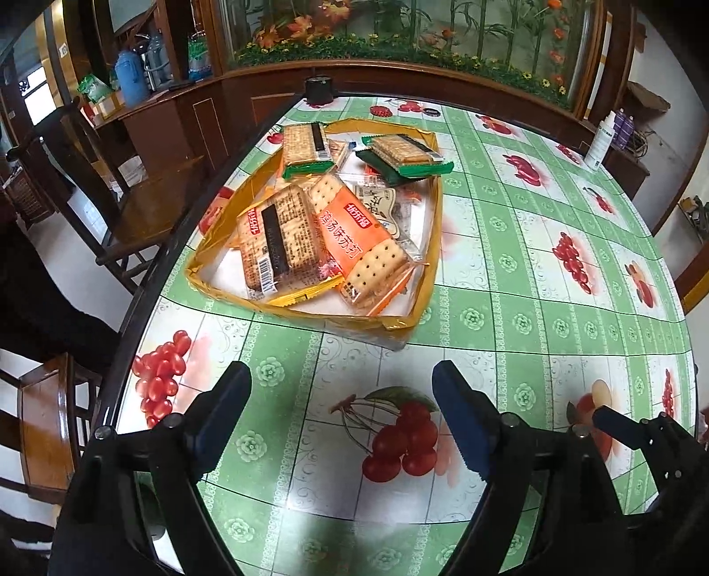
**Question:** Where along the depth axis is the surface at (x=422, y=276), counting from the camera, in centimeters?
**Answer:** 18.2

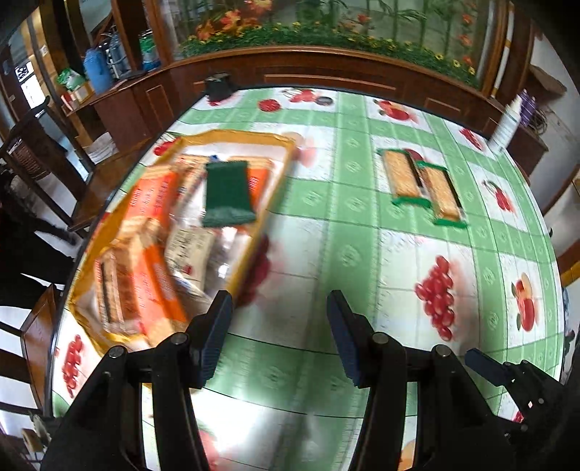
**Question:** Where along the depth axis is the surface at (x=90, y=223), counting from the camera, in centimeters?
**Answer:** 64.3

